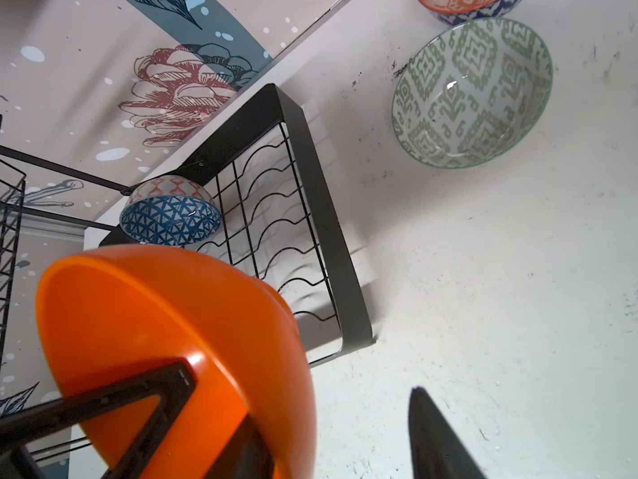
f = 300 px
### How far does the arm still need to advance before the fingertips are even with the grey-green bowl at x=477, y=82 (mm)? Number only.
241

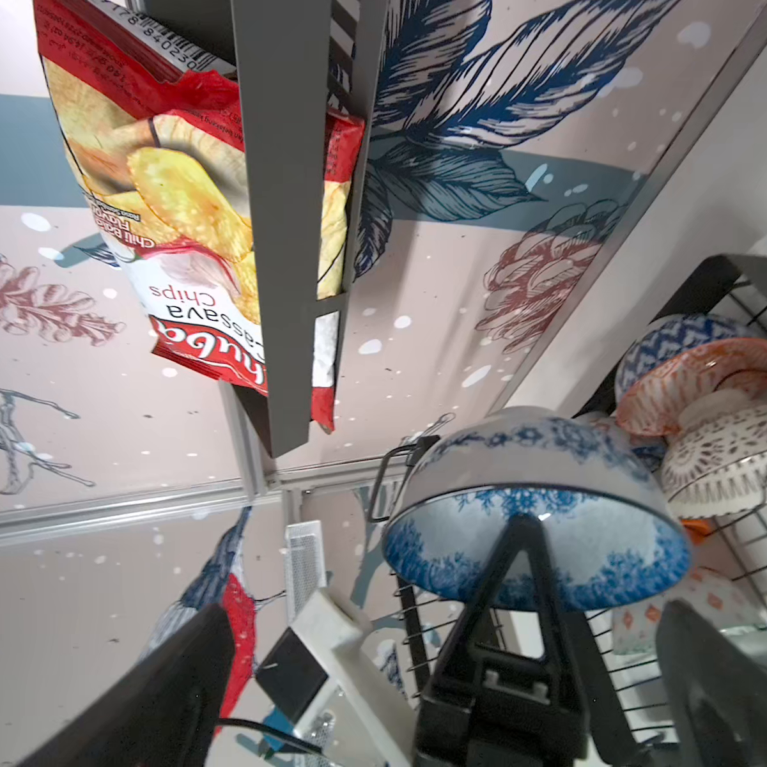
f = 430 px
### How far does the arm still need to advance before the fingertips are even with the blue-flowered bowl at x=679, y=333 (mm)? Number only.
221

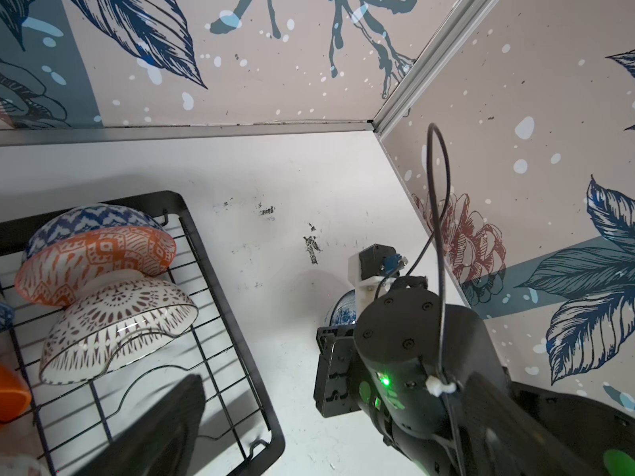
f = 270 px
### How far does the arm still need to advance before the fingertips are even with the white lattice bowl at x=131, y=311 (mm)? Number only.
99

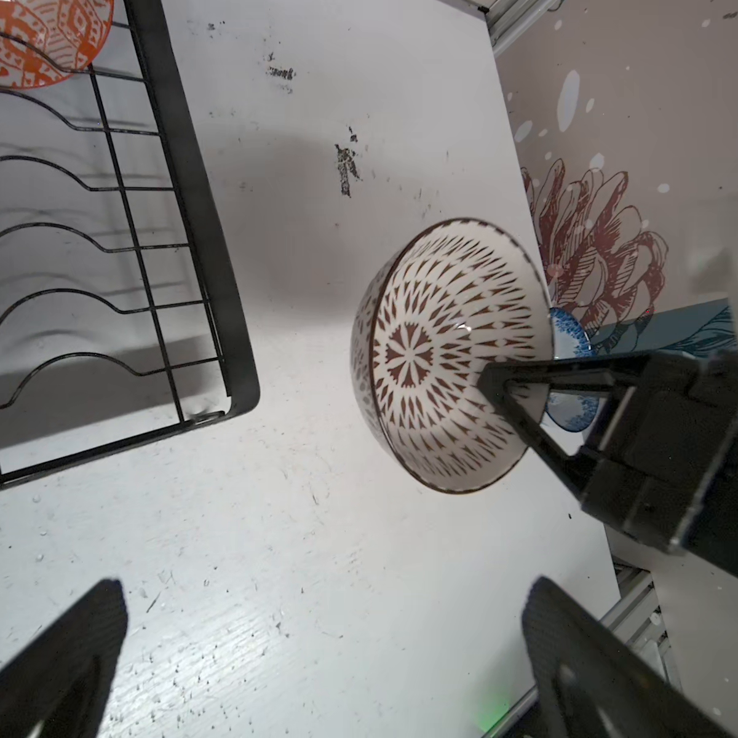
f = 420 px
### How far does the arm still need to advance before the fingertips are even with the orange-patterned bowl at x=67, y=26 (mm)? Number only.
239

